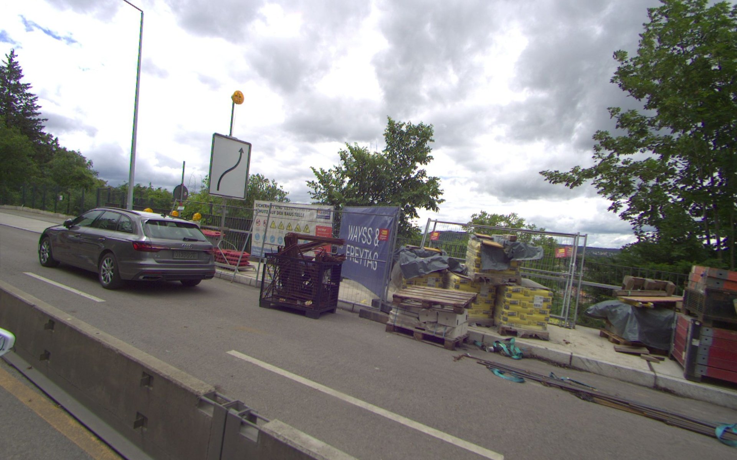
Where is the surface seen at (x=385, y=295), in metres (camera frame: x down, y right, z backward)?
(1.05, 0.30, -7.47)

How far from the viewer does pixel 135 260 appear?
6.56m

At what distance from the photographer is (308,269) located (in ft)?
22.6

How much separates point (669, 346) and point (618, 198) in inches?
198

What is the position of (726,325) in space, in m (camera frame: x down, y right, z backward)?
(1.17, 5.07, -5.39)

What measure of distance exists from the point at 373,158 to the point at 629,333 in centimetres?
794

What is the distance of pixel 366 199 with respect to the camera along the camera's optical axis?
12343mm

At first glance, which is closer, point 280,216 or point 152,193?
point 280,216

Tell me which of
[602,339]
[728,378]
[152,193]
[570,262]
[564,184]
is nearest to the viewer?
[728,378]

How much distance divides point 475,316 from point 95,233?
7313 millimetres

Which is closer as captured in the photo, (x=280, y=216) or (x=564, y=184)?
(x=564, y=184)

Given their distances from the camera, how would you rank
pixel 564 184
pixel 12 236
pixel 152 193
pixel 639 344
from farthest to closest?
pixel 152 193
pixel 12 236
pixel 564 184
pixel 639 344

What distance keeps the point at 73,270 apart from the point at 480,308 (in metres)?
8.82

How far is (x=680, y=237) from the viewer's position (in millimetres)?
8274

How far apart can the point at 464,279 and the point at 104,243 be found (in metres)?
6.60

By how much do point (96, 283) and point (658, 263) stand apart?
39.4 ft

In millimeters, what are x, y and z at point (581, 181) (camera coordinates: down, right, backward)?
(-1380, 5162, -9249)

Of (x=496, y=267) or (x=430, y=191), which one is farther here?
(x=430, y=191)

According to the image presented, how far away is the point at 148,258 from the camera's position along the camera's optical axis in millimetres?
6651

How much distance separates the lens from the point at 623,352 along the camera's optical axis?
20.3 feet

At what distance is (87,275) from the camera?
7.98 meters

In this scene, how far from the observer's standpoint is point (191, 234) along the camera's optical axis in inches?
300

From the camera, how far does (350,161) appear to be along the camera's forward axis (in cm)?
1349
